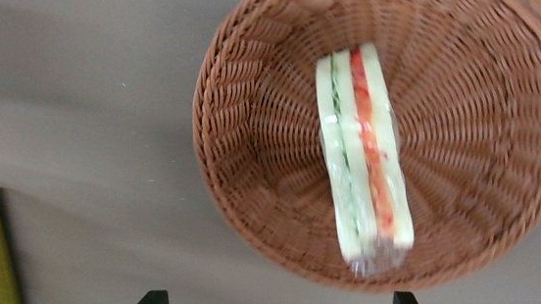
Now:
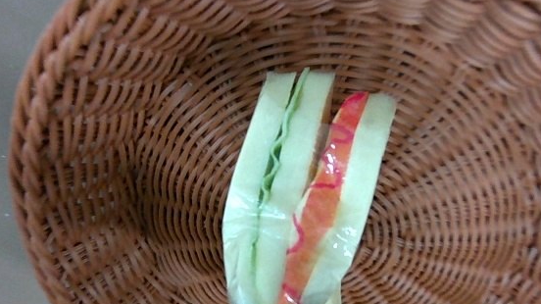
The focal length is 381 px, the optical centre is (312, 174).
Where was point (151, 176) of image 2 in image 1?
[262, 138]
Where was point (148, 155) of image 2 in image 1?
[257, 126]
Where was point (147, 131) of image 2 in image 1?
[253, 112]
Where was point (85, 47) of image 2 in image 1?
[220, 70]
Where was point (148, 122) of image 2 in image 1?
[252, 106]
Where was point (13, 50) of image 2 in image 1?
[167, 94]
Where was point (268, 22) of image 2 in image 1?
[301, 24]
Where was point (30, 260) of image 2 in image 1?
[217, 201]
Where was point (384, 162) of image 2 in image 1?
[394, 79]
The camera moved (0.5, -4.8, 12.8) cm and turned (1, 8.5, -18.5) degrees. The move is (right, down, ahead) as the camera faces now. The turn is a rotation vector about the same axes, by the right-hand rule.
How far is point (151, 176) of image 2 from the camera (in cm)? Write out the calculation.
Same point in image 1: (262, 138)
Lens distortion: small
Corrected for the turn = (262, 138) rotated by (-1, -8.5, 18.5) degrees = (218, 120)
Disparity in x = 218 - 151 = 67 px
Pixels from centre = 218 - 312 = -94 px
Depth = (focal length * move right - pixels from centre * move ahead) / disparity = (381 * 0.5 - (-94) * 12.8) / 67 = (190.5 - (-1203.2)) / 67 = 1393.7 / 67 = 20.8 cm
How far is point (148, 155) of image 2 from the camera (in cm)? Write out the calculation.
Same point in image 1: (257, 126)
Lens distortion: small
Corrected for the turn = (257, 126) rotated by (-1, -8.5, 18.5) degrees = (217, 107)
Disparity in x = 217 - 148 = 69 px
Pixels from centre = 217 - 312 = -95 px
Depth = (focal length * move right - pixels from centre * move ahead) / disparity = (381 * 0.5 - (-95) * 12.8) / 69 = (190.5 - (-1216)) / 69 = 1406.5 / 69 = 20.4 cm
